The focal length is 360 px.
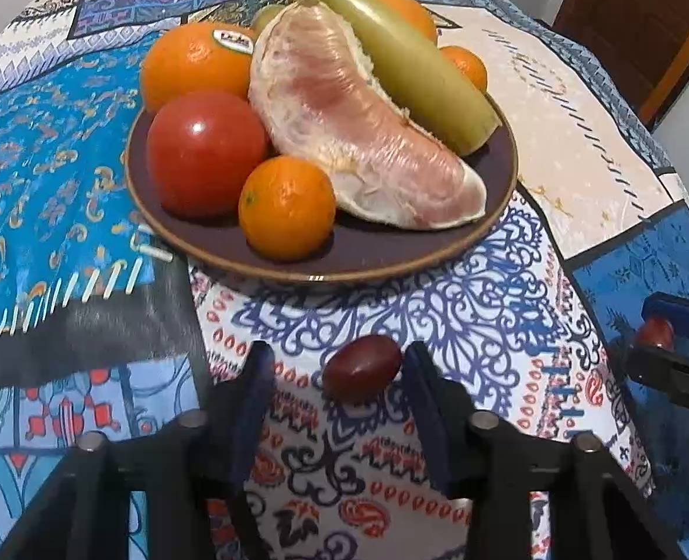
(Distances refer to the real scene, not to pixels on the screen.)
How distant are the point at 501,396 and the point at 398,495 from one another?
5.3 cm

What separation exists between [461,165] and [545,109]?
15.4 centimetres

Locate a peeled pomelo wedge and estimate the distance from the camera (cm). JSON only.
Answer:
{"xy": [358, 116], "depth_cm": 11.9}

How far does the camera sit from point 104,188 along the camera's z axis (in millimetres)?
134

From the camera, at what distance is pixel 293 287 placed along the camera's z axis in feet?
0.450

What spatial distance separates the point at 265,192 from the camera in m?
0.105

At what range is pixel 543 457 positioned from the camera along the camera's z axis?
0.067 m

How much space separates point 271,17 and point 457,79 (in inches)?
4.40

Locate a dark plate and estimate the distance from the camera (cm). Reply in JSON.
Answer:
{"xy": [399, 257], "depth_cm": 12.2}

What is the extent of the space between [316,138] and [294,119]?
0.011 metres

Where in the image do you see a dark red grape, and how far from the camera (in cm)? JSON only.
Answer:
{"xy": [362, 367], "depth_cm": 11.2}

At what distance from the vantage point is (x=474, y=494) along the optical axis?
0.215 ft

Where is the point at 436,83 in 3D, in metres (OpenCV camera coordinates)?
(0.039, -0.083, 0.133)

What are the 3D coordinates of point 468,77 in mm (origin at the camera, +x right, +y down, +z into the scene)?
(64, -102, 154)

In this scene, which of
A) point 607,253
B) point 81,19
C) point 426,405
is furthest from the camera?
point 81,19

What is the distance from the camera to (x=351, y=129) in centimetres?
12.0

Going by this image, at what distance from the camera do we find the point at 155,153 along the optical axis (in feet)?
0.347

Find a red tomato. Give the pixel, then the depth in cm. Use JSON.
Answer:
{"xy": [206, 151], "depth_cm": 10.7}

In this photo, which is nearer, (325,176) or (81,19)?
(325,176)

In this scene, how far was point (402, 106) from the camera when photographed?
5.62 inches

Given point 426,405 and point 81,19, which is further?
point 81,19
